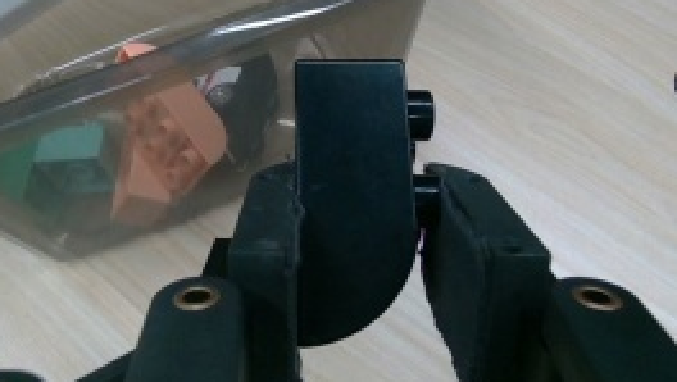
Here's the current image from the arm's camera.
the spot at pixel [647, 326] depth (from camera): 0.066 m
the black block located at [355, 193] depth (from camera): 0.092 m
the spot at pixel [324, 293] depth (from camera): 0.090 m
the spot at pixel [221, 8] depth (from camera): 0.346 m
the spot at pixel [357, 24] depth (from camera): 0.200 m
